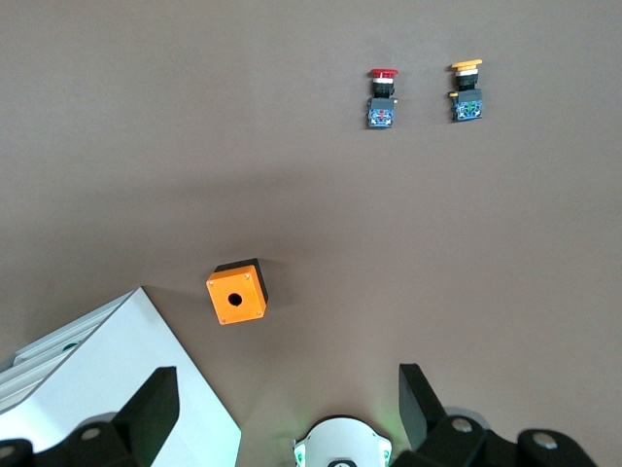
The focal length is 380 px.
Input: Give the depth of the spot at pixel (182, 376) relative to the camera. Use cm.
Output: 63.7 centimetres.
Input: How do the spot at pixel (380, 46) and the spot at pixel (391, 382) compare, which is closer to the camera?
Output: The spot at pixel (380, 46).
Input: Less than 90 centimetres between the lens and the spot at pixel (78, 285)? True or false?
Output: True.
